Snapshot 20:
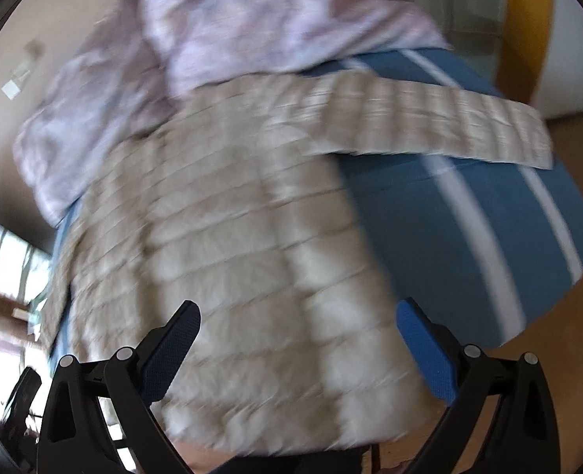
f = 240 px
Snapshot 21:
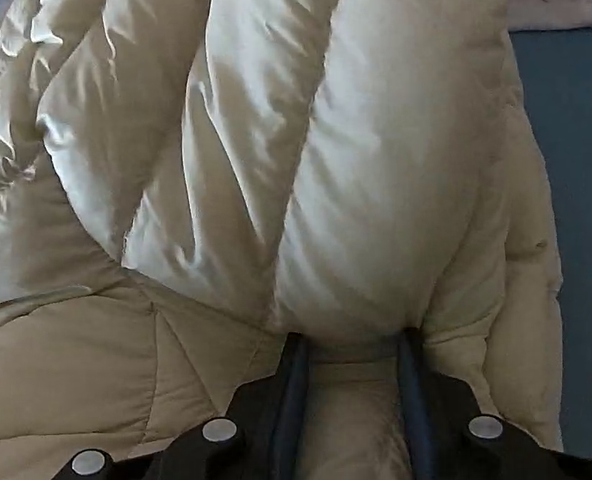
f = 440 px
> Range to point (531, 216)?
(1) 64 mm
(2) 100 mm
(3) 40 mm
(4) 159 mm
2
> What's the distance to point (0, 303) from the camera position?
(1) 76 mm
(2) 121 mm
2
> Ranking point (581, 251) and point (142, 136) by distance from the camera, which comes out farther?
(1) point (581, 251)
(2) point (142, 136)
1
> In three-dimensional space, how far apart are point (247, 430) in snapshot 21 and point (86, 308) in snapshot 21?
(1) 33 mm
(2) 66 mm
2
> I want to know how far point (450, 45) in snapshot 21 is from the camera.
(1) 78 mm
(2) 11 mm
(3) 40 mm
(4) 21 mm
1
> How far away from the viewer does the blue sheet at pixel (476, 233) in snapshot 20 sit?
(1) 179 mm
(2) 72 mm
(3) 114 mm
1
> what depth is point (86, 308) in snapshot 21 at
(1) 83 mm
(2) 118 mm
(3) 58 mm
2
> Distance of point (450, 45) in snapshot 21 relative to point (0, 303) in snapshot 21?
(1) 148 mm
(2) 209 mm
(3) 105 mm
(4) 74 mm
1
